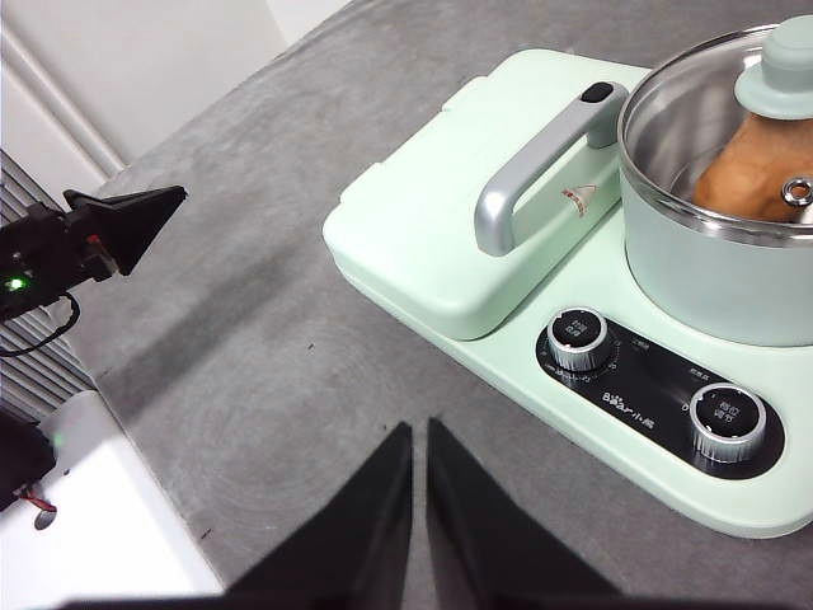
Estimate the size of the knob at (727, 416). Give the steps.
Physical size ≈ 3.8 cm
Opposite edges: (727, 383), (727, 461)
Size in pixels = 461 - 383 = 78 px
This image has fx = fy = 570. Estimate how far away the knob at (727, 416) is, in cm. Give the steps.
Distance = focal length × physical size / size in pixels = 570 × 3.8 / 78 = 27.8 cm
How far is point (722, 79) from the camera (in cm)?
31.0
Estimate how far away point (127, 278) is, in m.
0.641
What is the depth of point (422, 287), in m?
0.373
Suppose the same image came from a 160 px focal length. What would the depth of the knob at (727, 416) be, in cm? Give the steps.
Distance = focal length × physical size / size in pixels = 160 × 3.8 / 78 = 7.8 cm
